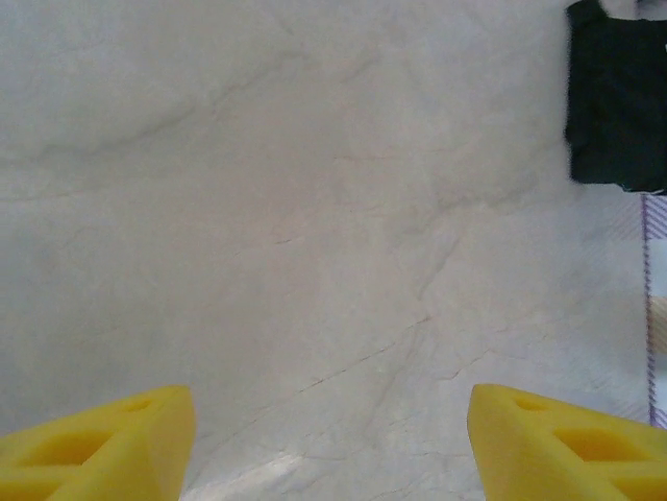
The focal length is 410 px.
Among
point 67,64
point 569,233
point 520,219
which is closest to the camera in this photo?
point 67,64

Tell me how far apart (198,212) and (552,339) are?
36.2 cm

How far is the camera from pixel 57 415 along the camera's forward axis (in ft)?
0.496

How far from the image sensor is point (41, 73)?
151mm

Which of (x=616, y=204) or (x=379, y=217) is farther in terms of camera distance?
(x=616, y=204)

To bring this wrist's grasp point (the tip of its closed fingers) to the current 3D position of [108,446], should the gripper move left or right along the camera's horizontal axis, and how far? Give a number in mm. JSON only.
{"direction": "left", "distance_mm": 36}

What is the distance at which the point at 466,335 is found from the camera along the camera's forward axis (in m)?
0.308

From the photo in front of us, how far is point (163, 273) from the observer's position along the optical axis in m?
0.176

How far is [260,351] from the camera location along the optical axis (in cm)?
20.3

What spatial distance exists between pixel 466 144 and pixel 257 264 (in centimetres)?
20.2

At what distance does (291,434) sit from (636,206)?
0.583 metres

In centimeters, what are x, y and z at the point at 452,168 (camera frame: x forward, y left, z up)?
(30.4, -9.3, 6.2)

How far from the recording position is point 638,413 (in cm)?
54.1

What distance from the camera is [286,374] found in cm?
21.2

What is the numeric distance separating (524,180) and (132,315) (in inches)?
13.43

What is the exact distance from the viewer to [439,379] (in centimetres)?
28.7

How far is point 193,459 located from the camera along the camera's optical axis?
181mm

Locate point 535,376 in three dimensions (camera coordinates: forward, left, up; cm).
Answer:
(37.1, -19.0, -11.3)

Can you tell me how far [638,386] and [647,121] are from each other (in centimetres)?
34.9

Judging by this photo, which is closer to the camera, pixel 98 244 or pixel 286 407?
pixel 98 244

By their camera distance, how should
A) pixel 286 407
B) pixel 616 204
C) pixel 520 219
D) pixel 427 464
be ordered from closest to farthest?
pixel 286 407, pixel 427 464, pixel 520 219, pixel 616 204

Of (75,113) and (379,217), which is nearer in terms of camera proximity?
(75,113)

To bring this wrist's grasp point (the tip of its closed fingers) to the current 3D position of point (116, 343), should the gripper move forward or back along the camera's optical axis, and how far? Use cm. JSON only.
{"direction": "forward", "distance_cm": 7.1}

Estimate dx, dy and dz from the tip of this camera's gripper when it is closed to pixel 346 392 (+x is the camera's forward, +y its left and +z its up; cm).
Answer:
(14.3, -1.0, -4.6)

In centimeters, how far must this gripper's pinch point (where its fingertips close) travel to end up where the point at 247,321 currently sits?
11.4

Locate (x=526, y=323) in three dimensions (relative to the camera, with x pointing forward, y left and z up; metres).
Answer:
(0.364, -0.178, -0.063)

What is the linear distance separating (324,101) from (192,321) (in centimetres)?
14.0
